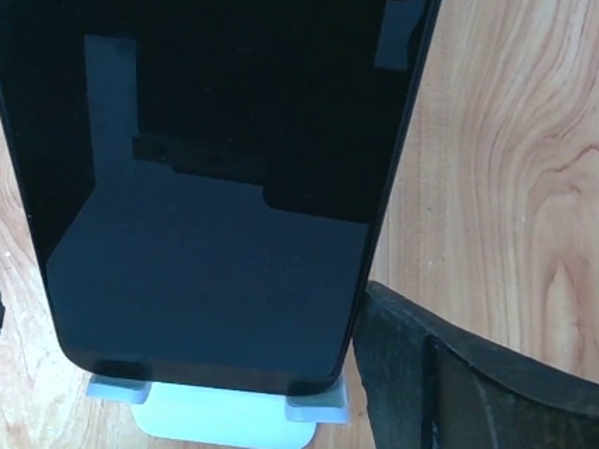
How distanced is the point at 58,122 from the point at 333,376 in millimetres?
90

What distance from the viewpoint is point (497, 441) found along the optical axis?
0.266ft

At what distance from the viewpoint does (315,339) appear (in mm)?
140

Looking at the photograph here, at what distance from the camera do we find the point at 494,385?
3.40 inches

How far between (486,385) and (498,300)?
15.1cm

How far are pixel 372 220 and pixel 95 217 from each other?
53 mm

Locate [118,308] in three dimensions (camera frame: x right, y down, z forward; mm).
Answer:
(-41, 19, 133)

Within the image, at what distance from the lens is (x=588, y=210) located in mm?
233

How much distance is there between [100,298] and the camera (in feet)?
0.43

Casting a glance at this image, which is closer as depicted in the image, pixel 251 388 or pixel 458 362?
pixel 458 362

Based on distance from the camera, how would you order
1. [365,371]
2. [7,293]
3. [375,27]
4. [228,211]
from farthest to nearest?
[7,293] > [365,371] > [228,211] > [375,27]

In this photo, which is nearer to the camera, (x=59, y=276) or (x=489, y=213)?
(x=59, y=276)

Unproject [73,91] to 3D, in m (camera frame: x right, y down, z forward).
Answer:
(-0.037, -0.022, 0.094)

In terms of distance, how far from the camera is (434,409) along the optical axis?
0.10 m

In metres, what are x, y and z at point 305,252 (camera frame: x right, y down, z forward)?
(0.001, 0.005, 0.120)

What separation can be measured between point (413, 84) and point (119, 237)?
0.204ft

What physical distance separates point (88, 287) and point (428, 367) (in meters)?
0.07

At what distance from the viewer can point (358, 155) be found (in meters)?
0.10

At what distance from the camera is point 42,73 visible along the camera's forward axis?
0.299 feet

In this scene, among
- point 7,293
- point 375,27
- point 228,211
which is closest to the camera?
point 375,27

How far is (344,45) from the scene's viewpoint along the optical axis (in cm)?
9.0

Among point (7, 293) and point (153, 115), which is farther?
point (7, 293)

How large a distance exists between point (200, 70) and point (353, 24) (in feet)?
0.08
